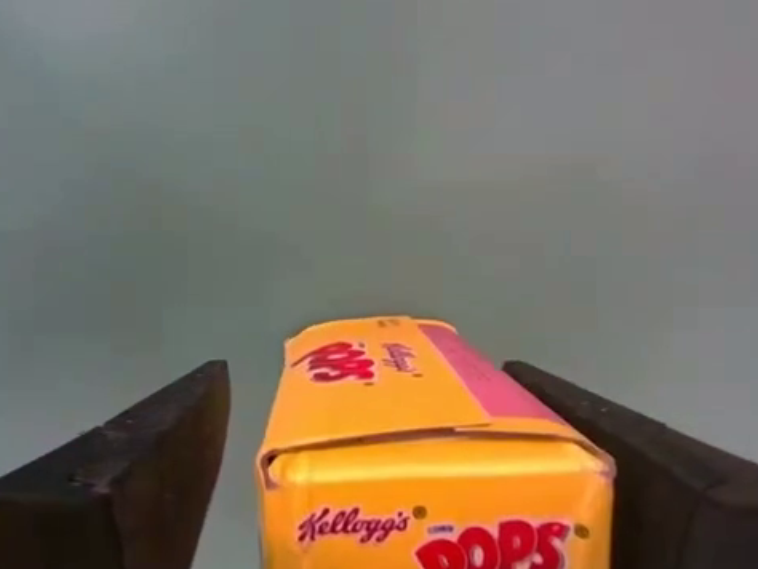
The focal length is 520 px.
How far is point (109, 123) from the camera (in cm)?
12.7
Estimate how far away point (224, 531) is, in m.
0.142
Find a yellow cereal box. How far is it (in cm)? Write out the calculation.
Pixel: (426, 456)
Edges: (261, 445), (597, 445)
Size in the image = 597 - 261 = 336 px
Physical size: about 4.3 cm
Distance = focal length * physical size / size in the image = 520 * 4.3 / 336 = 6.7 cm
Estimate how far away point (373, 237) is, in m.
0.129
